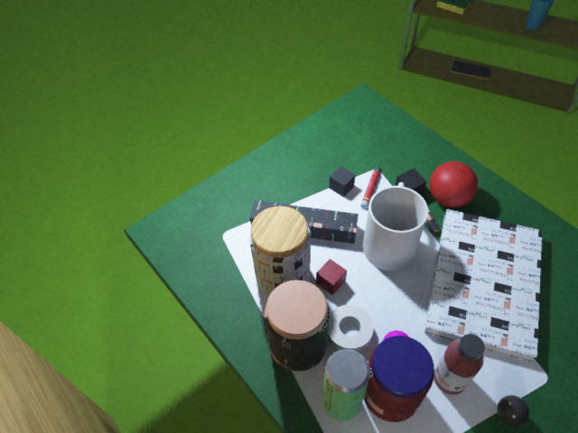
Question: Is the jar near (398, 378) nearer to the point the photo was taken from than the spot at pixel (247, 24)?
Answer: yes

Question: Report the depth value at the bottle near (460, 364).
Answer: about 63.9cm

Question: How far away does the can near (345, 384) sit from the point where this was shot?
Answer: about 59.0cm

